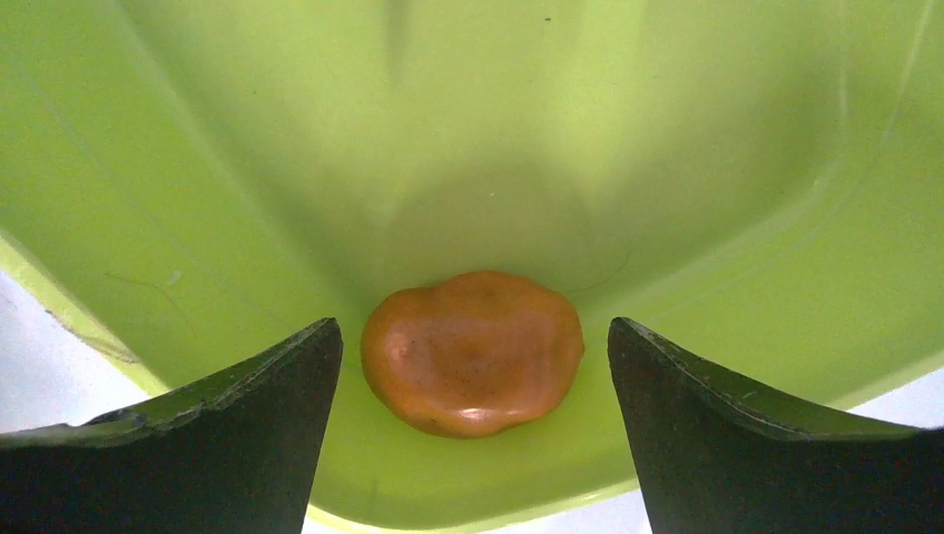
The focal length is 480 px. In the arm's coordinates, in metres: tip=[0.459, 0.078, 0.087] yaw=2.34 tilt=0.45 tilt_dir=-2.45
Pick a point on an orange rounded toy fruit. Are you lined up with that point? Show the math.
Orange rounded toy fruit: pixel (473, 339)
Where the gripper would land: (468, 243)
Error right in the picture ≈ 0.000 m
Error up in the picture ≈ -0.020 m
Picture right, in the arm's axes = (cos(yaw), sin(yaw)) = (cos(2.34), sin(2.34)) = (-0.696, 0.718)
Picture up, in the arm's axes = (-sin(yaw), cos(yaw)) = (-0.718, -0.696)
Move = error right × picture right + error up × picture up = 0.000 × (-0.696, 0.718) + (-0.020) × (-0.718, -0.696) = (0.014, 0.014) m
Goal = tip + move = (0.459, 0.078) + (0.014, 0.014) = (0.473, 0.092) m
Distance to move = √(0.014² + 0.014²) = 0.01980 m
Lined up (within 0.02 m)? 0.01980 < 0.02, so yes
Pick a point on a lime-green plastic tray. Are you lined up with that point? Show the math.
Lime-green plastic tray: pixel (279, 158)
Where the gripper would land: (468, 243)
Error right in the picture ≈ -0.076 m
Error up in the picture ≈ 0.038 m
Picture right, in the arm's axes = (cos(yaw), sin(yaw)) = (cos(2.34), sin(2.34)) = (-0.696, 0.718)
Picture up, in the arm's axes = (-sin(yaw), cos(yaw)) = (-0.718, -0.696)
Move = error right × picture right + error up × picture up = -0.076 × (-0.696, 0.718) + 0.038 × (-0.718, -0.696) = (0.026, -0.081) m
Goal = tip + move = (0.459, 0.078) + (0.026, -0.081) = (0.485, -0.003) m
Distance to move = √(0.026² + (-0.081)²) = 0.085 m
Lined up (within 0.02 m)? 0.085 ≥ 0.02, so no
